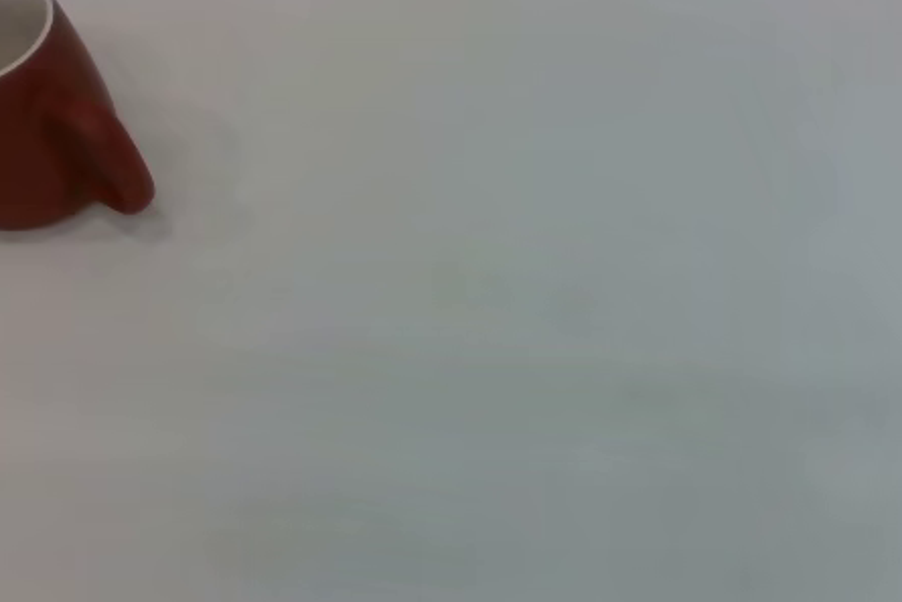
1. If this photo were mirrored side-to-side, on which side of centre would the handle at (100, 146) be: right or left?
Right.
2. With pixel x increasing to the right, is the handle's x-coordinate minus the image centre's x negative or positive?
Negative.
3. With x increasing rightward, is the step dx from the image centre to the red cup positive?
No.
